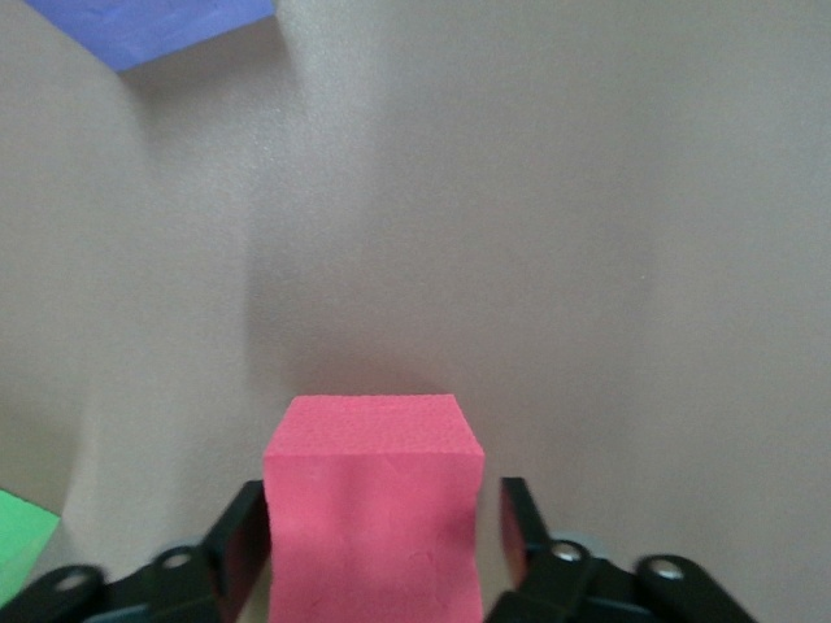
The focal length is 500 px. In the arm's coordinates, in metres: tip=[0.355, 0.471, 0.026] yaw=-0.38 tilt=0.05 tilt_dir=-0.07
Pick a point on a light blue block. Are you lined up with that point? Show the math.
Light blue block: at (127, 33)
Where the gripper would land: (385, 496)
Gap right in the image: about -0.077 m
Gap up in the image: about 0.149 m
Image right, in the arm's axes = (cos(yaw), sin(yaw)) = (cos(-0.38), sin(-0.38)) = (0.929, -0.371)
Image up, in the arm's axes = (-sin(yaw), cos(yaw)) = (0.371, 0.929)
Move = gap right * image right + gap up * image up = -0.077 * (0.929, -0.371) + 0.149 * (0.371, 0.929) = (-0.016, 0.167) m
Target = tip + move = (0.355, 0.471) + (-0.016, 0.167) = (0.339, 0.638) m
Length of the move = sqrt((-0.016)^2 + 0.167^2) = 0.168 m
Lined up (within 0.02 m)? 0.168 >= 0.02, so no
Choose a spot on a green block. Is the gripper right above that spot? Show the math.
Green block: at (27, 526)
Where the gripper would land: (385, 496)
Gap right in the image: about -0.124 m
Gap up in the image: about -0.013 m
Image right, in the arm's axes = (cos(yaw), sin(yaw)) = (cos(-0.38), sin(-0.38)) = (0.929, -0.371)
Image up, in the arm's axes = (-sin(yaw), cos(yaw)) = (0.371, 0.929)
Move = gap right * image right + gap up * image up = -0.124 * (0.929, -0.371) + (-0.013) * (0.371, 0.929) = (-0.120, 0.034) m
Target = tip + move = (0.355, 0.471) + (-0.120, 0.034) = (0.235, 0.505) m
Length of the move = sqrt((-0.120)^2 + 0.034^2) = 0.125 m
Lined up (within 0.02 m)? 0.125 >= 0.02, so no
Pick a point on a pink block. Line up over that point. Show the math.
Pink block: at (373, 476)
Where the gripper would land: (385, 496)
Gap right in the image: about -0.003 m
Gap up in the image: about 0.020 m
Image right, in the arm's axes = (cos(yaw), sin(yaw)) = (cos(-0.38), sin(-0.38)) = (0.929, -0.371)
Image up, in the arm's axes = (-sin(yaw), cos(yaw)) = (0.371, 0.929)
Move = gap right * image right + gap up * image up = -0.003 * (0.929, -0.371) + 0.020 * (0.371, 0.929) = (0.005, 0.020) m
Target = tip + move = (0.355, 0.471) + (0.005, 0.020) = (0.360, 0.491) m
Length of the move = sqrt(0.005^2 + 0.020^2) = 0.021 m
Lined up to begin with (within 0.02 m)? 0.021 >= 0.02, so no
